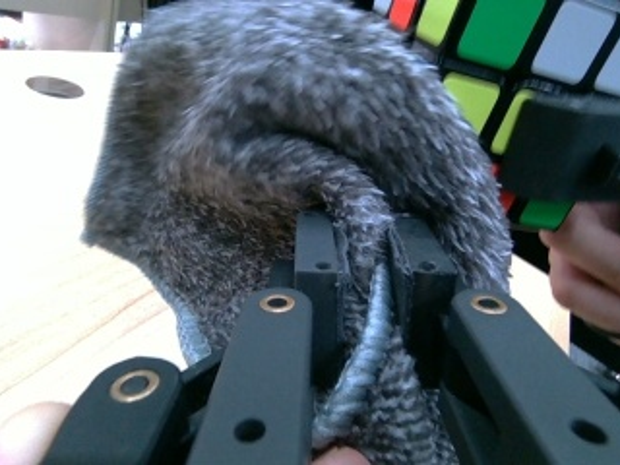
Find the depth of the grey sock at column 291, row 165. [centimetres] -> 10 cm.
Please report the distance between the lens and the point at column 37, row 95. [centimetres] -> 38 cm.
I want the one farther from the camera, the point at column 407, row 438 or the point at column 93, row 140. -> The point at column 93, row 140.
What's the range from the camera to the point at column 574, row 126, in centimetres? -> 9 cm.
